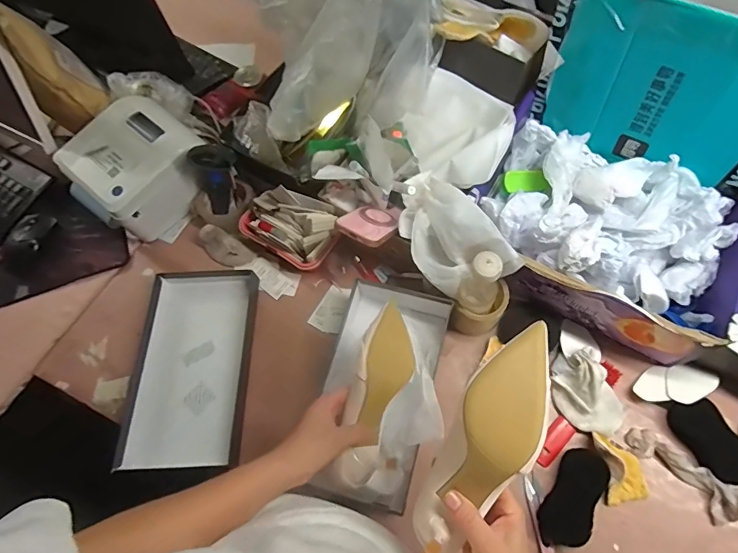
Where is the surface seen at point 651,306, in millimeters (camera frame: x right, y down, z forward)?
(414, 45, 600)

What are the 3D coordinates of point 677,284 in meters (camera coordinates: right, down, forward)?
(0.456, 0.012, 0.601)

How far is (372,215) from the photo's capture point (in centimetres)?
67.7

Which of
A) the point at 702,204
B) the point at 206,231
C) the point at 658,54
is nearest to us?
the point at 658,54

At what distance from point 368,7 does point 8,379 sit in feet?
2.54

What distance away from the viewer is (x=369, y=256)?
2.554 feet

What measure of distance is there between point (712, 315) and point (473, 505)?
459mm

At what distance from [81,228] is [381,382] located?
0.64 metres

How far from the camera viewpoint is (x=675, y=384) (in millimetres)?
624

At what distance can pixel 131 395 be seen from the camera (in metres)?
0.70

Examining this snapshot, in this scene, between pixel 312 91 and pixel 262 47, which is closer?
pixel 312 91

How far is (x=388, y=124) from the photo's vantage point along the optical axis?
720 millimetres

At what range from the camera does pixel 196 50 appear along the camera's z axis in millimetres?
1006

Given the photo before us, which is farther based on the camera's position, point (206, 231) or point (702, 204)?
point (206, 231)

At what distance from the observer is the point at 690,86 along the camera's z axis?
0.56 meters

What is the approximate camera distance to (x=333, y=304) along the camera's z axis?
0.75m

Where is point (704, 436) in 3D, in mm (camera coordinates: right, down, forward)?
(492, 235, 593)

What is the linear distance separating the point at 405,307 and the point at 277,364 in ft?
0.73

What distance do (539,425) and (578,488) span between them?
31.7 cm

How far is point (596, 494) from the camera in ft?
1.85

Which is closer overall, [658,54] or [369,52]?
[658,54]

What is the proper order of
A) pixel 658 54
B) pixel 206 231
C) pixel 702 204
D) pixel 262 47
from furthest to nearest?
pixel 262 47 > pixel 206 231 > pixel 702 204 > pixel 658 54

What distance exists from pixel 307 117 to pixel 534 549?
72.0cm
